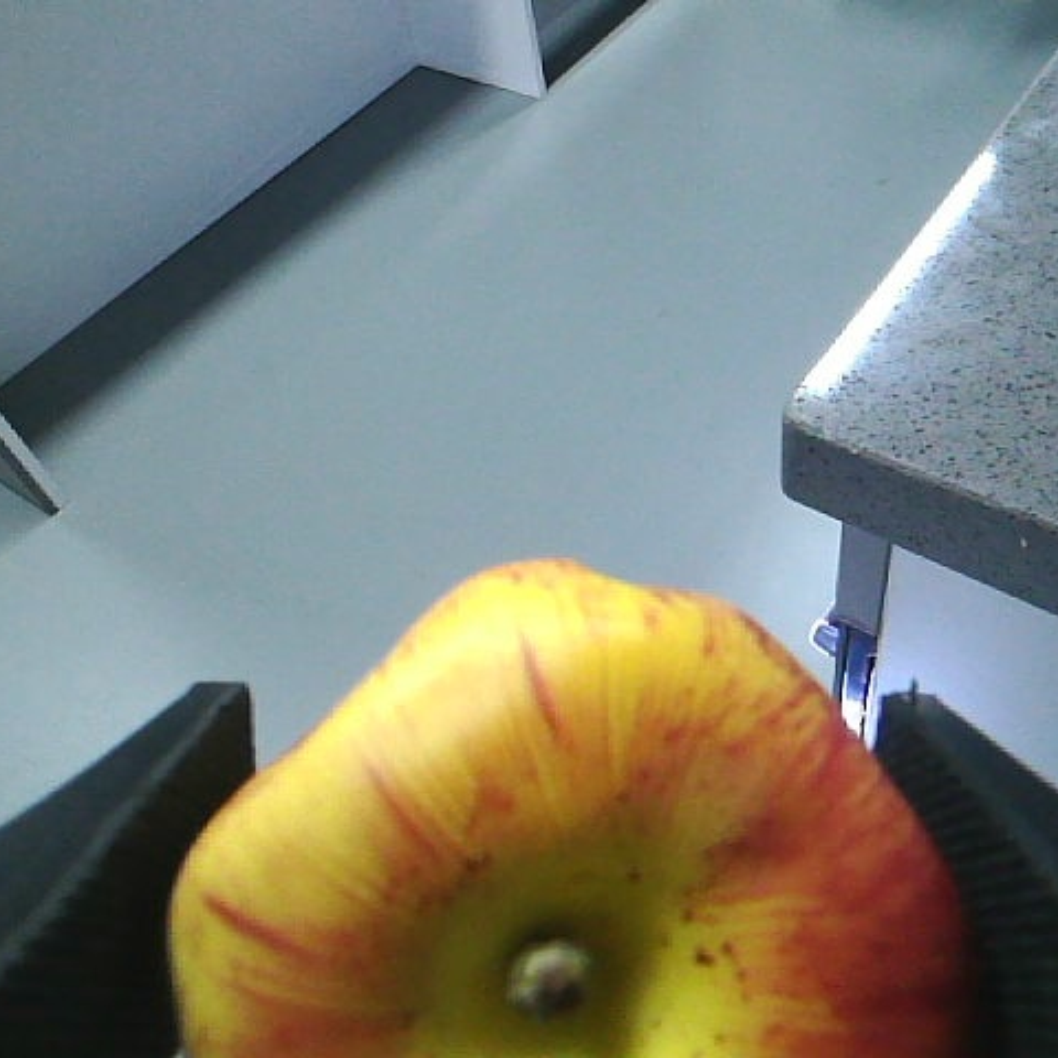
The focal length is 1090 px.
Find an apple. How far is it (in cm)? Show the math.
Location: (574, 827)
Endpoints: (223, 808), (909, 808)
Size in the image = 909 - 223 = 686 px
True size ≈ 5.7 cm
Depth = focal length × true size / size in the image = 1090 × 5.7 / 686 = 9.1 cm
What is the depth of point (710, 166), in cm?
184.0
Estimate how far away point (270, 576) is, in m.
1.42
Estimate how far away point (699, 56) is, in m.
2.07
